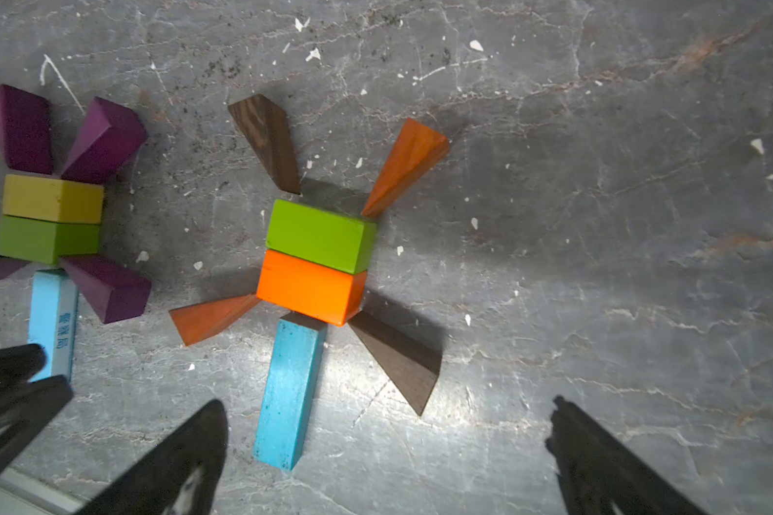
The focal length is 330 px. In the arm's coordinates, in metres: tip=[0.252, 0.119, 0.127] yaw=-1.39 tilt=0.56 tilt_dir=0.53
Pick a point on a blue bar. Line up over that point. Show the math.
Blue bar: at (52, 318)
Spot straight below the gripper: (435, 325)
Error right in the picture ≈ -0.299 m
Error up in the picture ≈ -0.008 m, ignoring height (the point only appears above the landing spot because of the viewpoint)
Picture right, in the arm's axes = (cos(yaw), sin(yaw)) = (cos(-1.39), sin(-1.39)) = (0.180, -0.984)
Picture up, in the arm's axes = (-sin(yaw), cos(yaw)) = (0.984, 0.180)
Move = error right × picture right + error up × picture up = -0.299 × (0.180, -0.984) + (-0.008) × (0.984, 0.180) = (-0.062, 0.293) m
Target = tip + move = (0.252, 0.119) + (-0.062, 0.293) = (0.190, 0.412) m
Distance to move = √((-0.062)² + 0.293²) = 0.299 m
Lined up to begin with (within 0.02 m)? 0.299 ≥ 0.02, so no
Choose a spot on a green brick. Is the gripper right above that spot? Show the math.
Green brick: at (329, 238)
Spot straight below the gripper: (435, 325)
Error right in the picture ≈ -0.060 m
Error up in the picture ≈ 0.051 m
Picture right, in the arm's axes = (cos(yaw), sin(yaw)) = (cos(-1.39), sin(-1.39)) = (0.180, -0.984)
Picture up, in the arm's axes = (-sin(yaw), cos(yaw)) = (0.984, 0.180)
Move = error right × picture right + error up × picture up = -0.060 × (0.180, -0.984) + 0.051 × (0.984, 0.180) = (0.039, 0.068) m
Target = tip + move = (0.252, 0.119) + (0.039, 0.068) = (0.291, 0.187) m
Distance to move = √(0.039² + 0.068²) = 0.078 m
Lined up (within 0.02 m)? 0.078 ≥ 0.02, so no
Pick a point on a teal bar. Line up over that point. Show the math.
Teal bar: at (300, 330)
Spot straight below the gripper: (435, 325)
Error right in the picture ≈ -0.086 m
Error up in the picture ≈ -0.005 m
Picture right, in the arm's axes = (cos(yaw), sin(yaw)) = (cos(-1.39), sin(-1.39)) = (0.180, -0.984)
Picture up, in the arm's axes = (-sin(yaw), cos(yaw)) = (0.984, 0.180)
Move = error right × picture right + error up × picture up = -0.086 × (0.180, -0.984) + (-0.005) × (0.984, 0.180) = (-0.020, 0.084) m
Target = tip + move = (0.252, 0.119) + (-0.020, 0.084) = (0.232, 0.203) m
Distance to move = √((-0.020)² + 0.084²) = 0.086 m
Lined up to begin with (within 0.02 m)? 0.086 ≥ 0.02, so no
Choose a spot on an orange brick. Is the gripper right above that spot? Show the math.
Orange brick: at (313, 290)
Spot straight below the gripper: (435, 325)
Error right in the picture ≈ -0.070 m
Error up in the picture ≈ 0.022 m
Picture right, in the arm's axes = (cos(yaw), sin(yaw)) = (cos(-1.39), sin(-1.39)) = (0.180, -0.984)
Picture up, in the arm's axes = (-sin(yaw), cos(yaw)) = (0.984, 0.180)
Move = error right × picture right + error up × picture up = -0.070 × (0.180, -0.984) + 0.022 × (0.984, 0.180) = (0.009, 0.073) m
Target = tip + move = (0.252, 0.119) + (0.009, 0.073) = (0.261, 0.192) m
Distance to move = √(0.009² + 0.073²) = 0.074 m
Lined up (within 0.02 m)? 0.074 ≥ 0.02, so no
